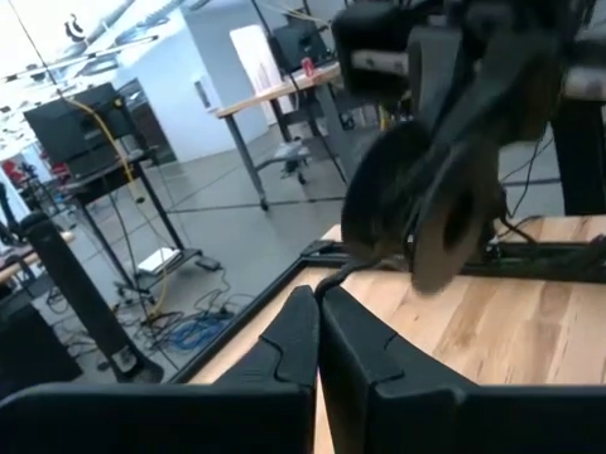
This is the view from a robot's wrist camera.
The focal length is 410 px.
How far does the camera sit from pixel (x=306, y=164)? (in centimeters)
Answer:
436.5cm
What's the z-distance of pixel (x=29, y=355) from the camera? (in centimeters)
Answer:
221.1cm
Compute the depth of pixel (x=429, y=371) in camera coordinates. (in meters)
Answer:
0.062m
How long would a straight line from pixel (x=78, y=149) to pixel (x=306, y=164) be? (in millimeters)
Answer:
2355mm
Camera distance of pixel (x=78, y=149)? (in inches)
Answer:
98.9in
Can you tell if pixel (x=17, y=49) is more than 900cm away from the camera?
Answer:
no
